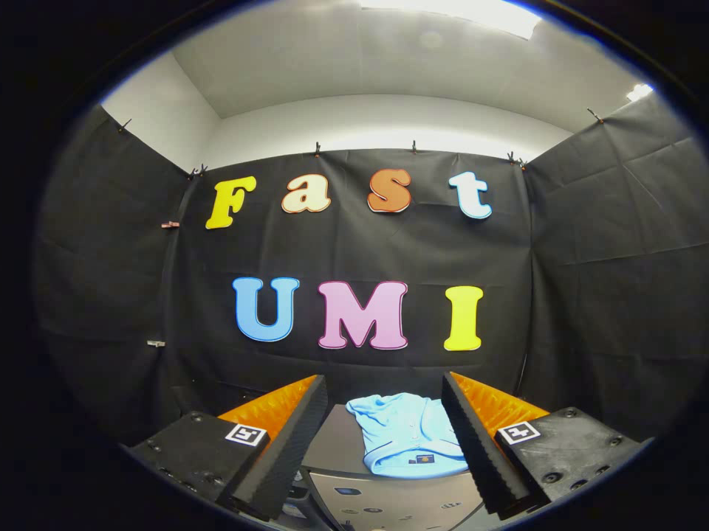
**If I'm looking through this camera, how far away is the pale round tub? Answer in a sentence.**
I don't see the pale round tub anywhere in the frame.

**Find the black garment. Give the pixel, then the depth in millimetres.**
This photo doesn't show any black garment.

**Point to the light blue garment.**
(408, 435)

